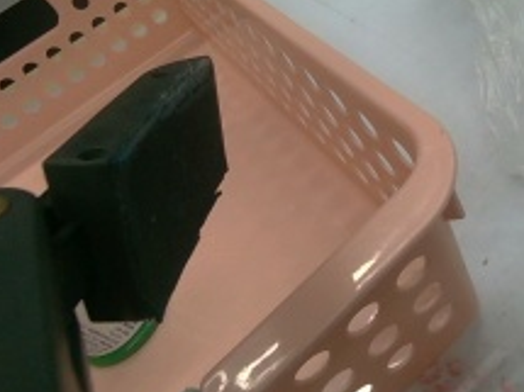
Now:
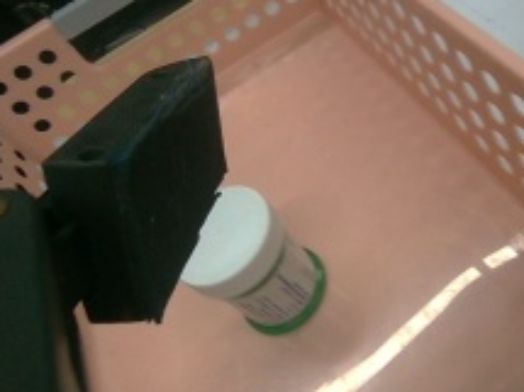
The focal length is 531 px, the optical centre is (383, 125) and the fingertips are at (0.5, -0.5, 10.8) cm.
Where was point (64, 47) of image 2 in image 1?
out of view
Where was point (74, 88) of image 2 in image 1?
out of view
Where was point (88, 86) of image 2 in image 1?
out of view
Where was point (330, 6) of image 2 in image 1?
[196, 22]
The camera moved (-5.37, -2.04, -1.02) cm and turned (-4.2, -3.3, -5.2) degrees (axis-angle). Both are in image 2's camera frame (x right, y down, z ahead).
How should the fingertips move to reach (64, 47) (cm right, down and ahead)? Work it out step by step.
Match in image 1: out of view, so can't triangulate
Depth ~ 29.0 cm
Right of the camera ~ -17.6 cm
Down from the camera ~ -4.3 cm
Offset = (right, down, depth) - fingertips = (-17.6, -4.3, 29.0) - (0.5, -0.5, 10.8) = (-18.1, -3.8, 18.2) cm
Between the fingers? no
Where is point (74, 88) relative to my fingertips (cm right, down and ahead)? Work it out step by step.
Match in image 1: out of view, so can't triangulate
Depth ~ 30.2 cm
Right of the camera = (x - centre x) * depth / focal length = (74 - 383) * 30.2 / 531 = -17.6 cm
Down from the camera = (y - centre y) * depth / focal length = (88 - 125) * 30.2 / 531 = -2.1 cm
Offset = (right, down, depth) - fingertips = (-17.6, -2.1, 30.2) - (0.5, -0.5, 10.8) = (-18.1, -1.6, 19.4) cm
Between the fingers? no
